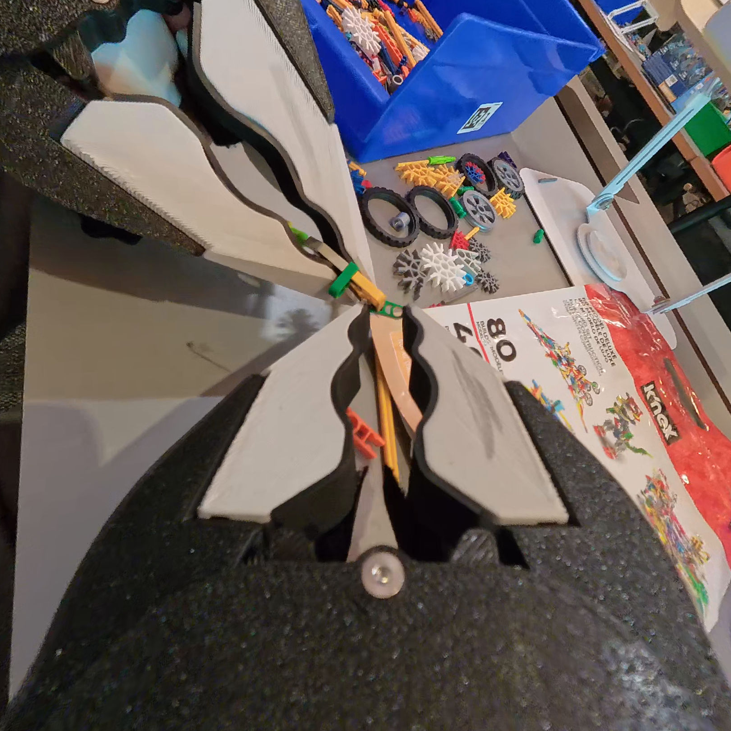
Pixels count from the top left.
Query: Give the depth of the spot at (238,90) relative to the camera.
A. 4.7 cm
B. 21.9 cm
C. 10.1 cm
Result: C. 10.1 cm
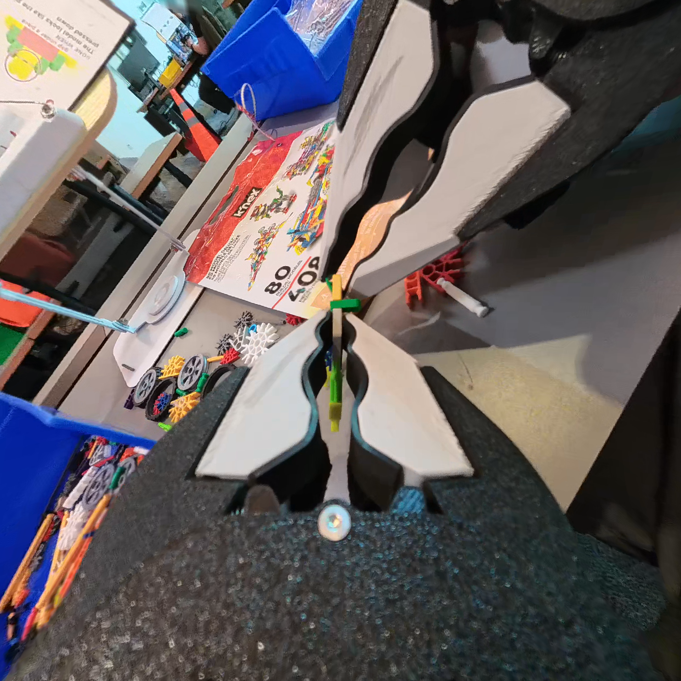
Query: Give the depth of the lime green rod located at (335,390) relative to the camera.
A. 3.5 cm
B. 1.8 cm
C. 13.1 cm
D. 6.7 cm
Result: C. 13.1 cm
